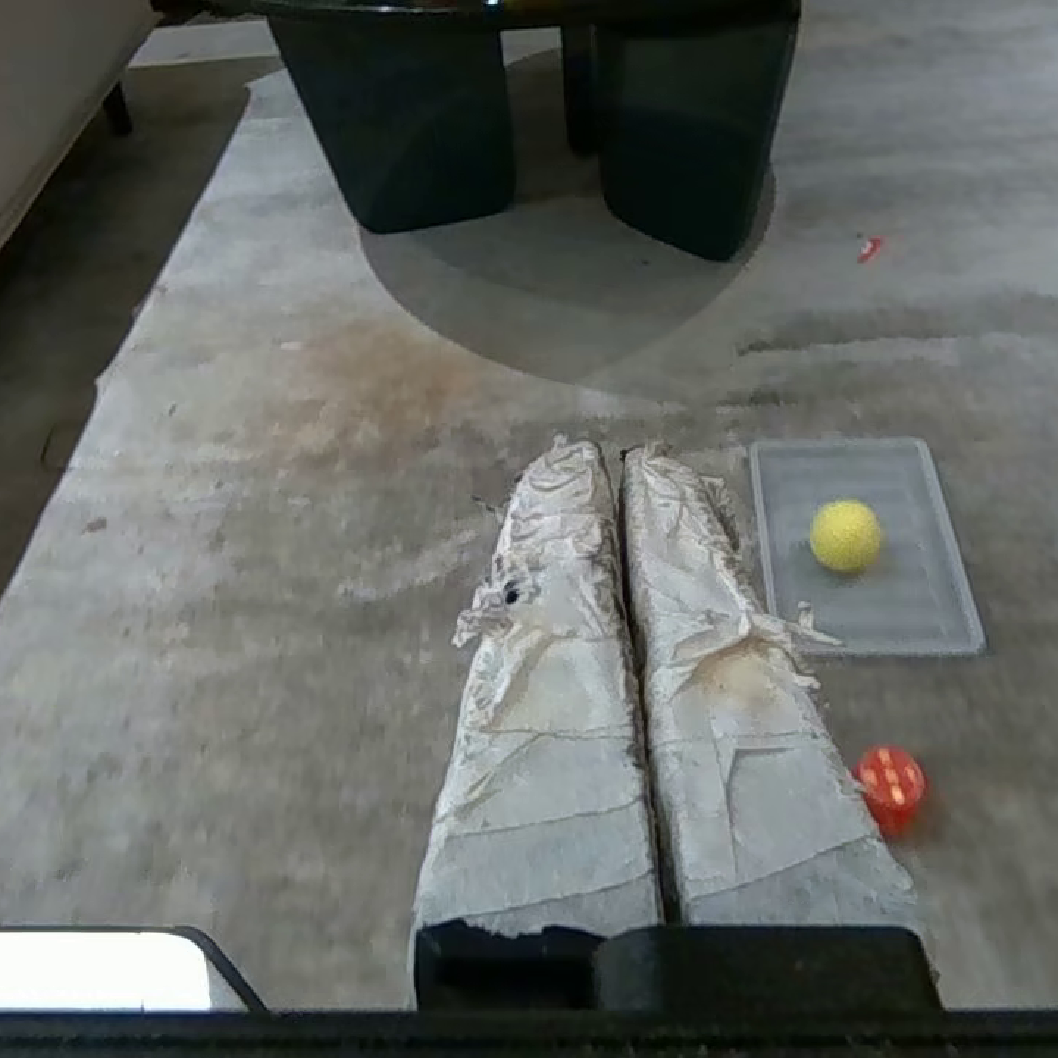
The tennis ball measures 6.5 cm across.
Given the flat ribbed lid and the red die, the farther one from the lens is the flat ribbed lid.
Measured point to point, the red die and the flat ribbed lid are 20.4 cm apart.
